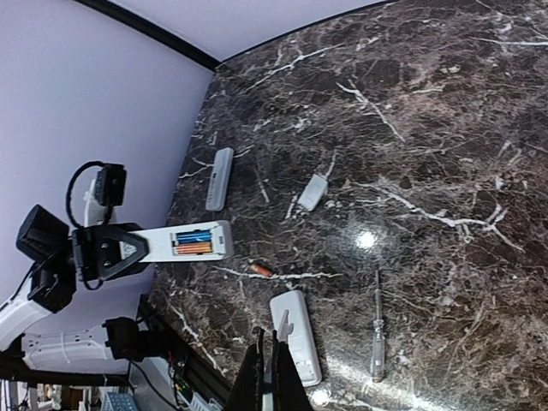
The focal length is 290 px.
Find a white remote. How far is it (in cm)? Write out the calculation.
Location: (223, 157)
Endpoints: (213, 210), (225, 148)
Size in pixels = √((225 - 213)² + (210 - 148)²) = 63 px
Real size ≈ 13.2 cm
Distance from the camera = focal length × real size / size in pixels = 290 × 13.2 / 63 = 60.8 cm
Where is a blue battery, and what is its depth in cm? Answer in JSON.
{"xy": [200, 235], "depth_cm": 26.2}
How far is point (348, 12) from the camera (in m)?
0.47
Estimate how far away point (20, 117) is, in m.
0.50
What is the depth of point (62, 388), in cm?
91.2
